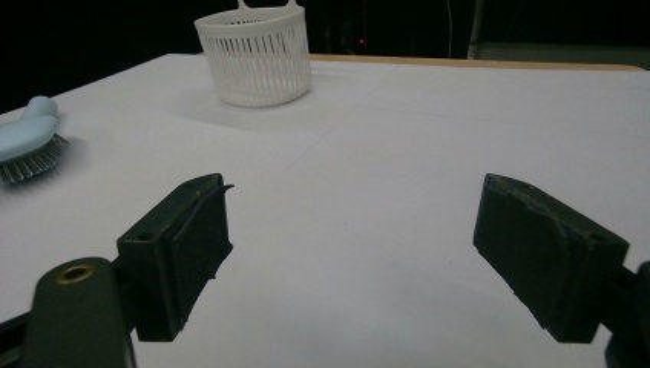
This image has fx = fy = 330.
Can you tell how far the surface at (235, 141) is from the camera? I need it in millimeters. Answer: around 331 mm
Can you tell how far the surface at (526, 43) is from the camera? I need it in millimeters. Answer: around 1492 mm
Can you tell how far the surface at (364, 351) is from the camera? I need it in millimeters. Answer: around 150 mm
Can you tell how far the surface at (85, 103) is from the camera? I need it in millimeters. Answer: around 489 mm
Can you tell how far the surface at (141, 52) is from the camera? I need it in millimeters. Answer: around 1315 mm
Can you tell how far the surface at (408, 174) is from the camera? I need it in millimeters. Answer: around 254 mm
